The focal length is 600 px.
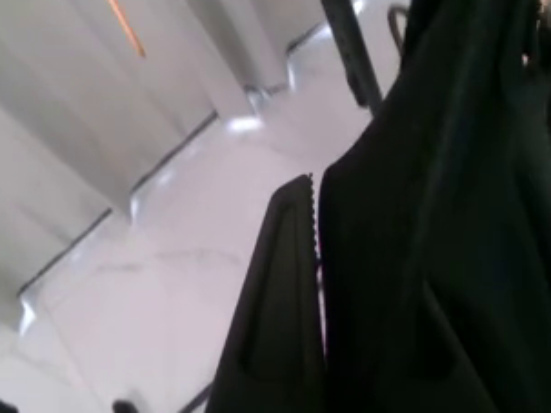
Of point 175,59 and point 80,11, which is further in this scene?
point 175,59

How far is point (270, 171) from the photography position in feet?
4.943

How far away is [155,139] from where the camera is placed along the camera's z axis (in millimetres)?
1589

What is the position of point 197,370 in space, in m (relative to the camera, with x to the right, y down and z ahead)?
(-0.169, 0.355, 1.280)

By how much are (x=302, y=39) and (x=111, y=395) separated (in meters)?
1.080

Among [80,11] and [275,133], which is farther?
[275,133]

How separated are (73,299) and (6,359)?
0.720 ft

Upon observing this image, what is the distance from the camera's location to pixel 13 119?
1.261 m

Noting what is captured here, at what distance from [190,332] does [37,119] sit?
0.586 metres

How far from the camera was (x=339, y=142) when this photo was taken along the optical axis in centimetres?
148.1

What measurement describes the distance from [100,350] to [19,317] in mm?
274

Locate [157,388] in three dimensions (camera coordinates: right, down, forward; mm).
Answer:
(-257, 398, 1288)

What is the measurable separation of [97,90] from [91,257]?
44.2cm

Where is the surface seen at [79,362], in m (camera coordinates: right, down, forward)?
(-0.464, 0.371, 1.393)

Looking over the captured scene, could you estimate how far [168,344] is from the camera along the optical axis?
1339mm

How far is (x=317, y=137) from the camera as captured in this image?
59.83 inches

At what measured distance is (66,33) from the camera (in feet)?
4.184

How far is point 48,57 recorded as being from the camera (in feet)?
4.211

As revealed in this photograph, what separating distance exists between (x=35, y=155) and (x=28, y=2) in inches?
13.64

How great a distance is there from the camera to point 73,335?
1442mm

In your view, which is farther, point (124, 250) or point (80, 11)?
point (124, 250)
